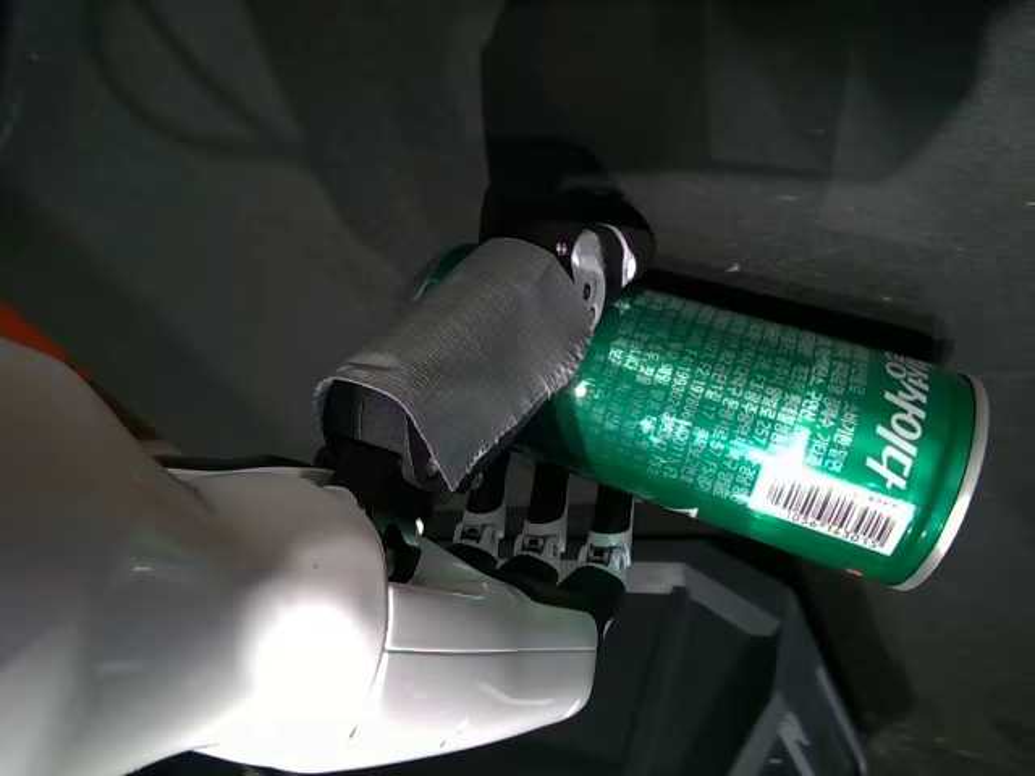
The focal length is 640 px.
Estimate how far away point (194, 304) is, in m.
0.250
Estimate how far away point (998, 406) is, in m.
0.159
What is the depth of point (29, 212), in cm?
24.7
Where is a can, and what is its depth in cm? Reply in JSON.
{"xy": [835, 451], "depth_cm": 13.3}
